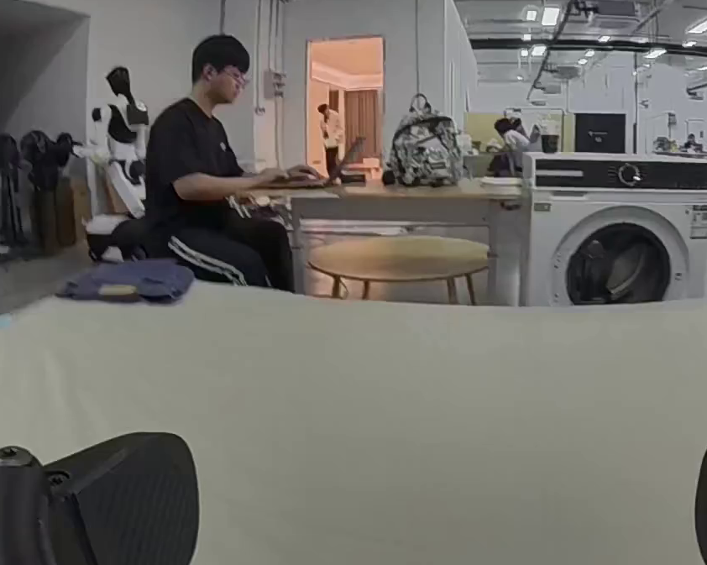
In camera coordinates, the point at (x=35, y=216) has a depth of 412.8 cm.
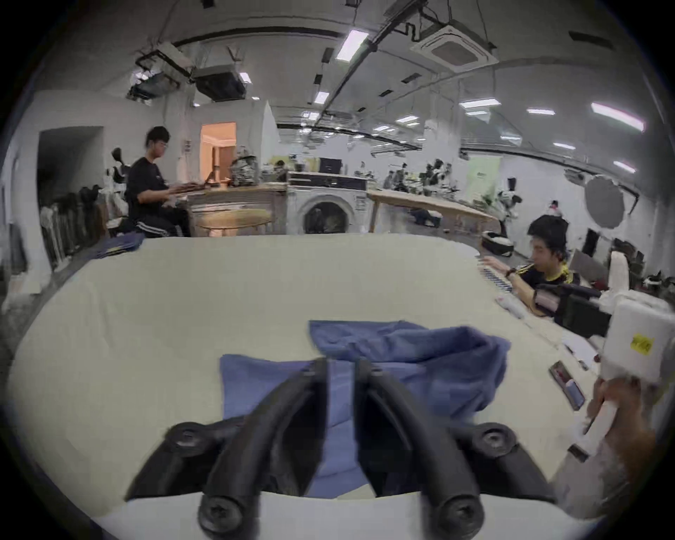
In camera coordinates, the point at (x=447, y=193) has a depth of 382.7 cm.
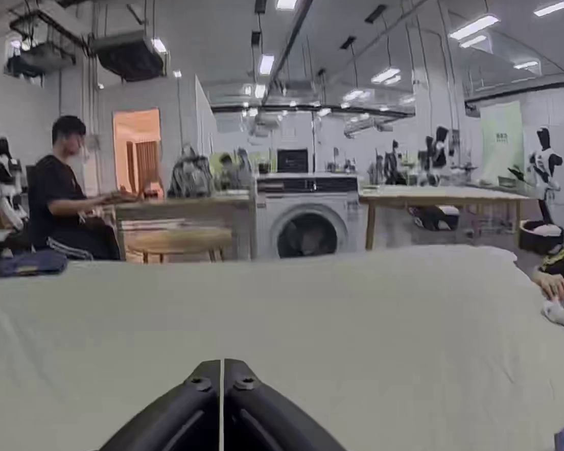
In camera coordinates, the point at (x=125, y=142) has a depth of 596.2 cm.
